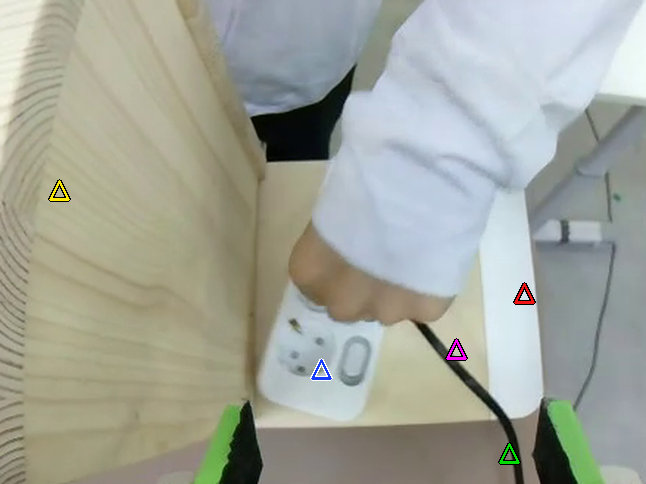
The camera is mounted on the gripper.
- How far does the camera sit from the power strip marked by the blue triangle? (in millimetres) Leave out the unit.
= 333
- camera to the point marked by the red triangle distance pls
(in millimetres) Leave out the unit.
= 371
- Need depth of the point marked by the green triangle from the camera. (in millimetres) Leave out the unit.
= 388
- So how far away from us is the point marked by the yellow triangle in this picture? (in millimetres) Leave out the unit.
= 127
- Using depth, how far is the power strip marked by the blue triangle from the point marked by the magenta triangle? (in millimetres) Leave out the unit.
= 102
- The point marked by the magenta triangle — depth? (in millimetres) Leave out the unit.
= 365
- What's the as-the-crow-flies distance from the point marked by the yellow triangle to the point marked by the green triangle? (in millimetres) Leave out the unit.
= 387
